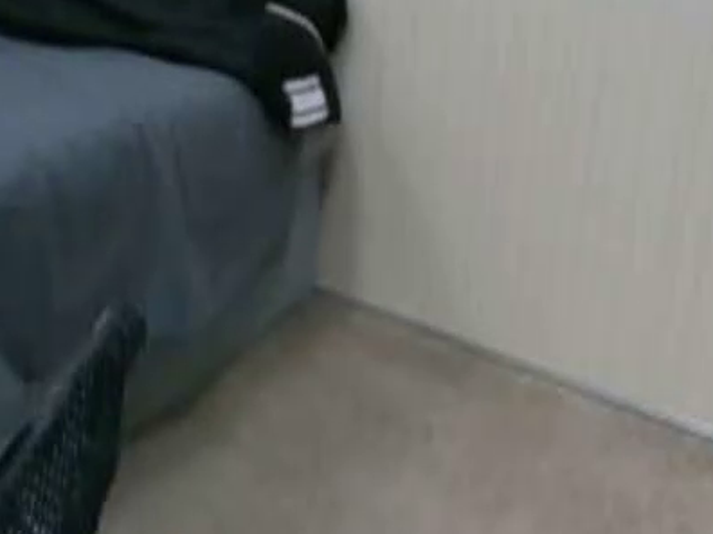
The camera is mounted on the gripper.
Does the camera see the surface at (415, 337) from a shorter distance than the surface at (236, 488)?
No.
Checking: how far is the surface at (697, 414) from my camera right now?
Around 112.0 centimetres.
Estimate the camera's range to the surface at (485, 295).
Around 124.7 centimetres.
